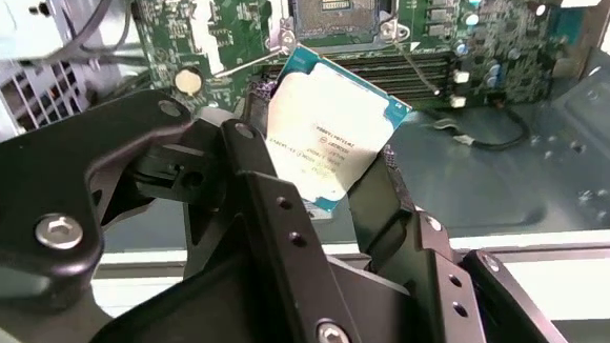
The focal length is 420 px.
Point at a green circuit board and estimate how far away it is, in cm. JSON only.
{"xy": [456, 6], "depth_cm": 28.2}
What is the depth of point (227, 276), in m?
0.073
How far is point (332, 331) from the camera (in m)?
0.064
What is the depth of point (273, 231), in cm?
7.8
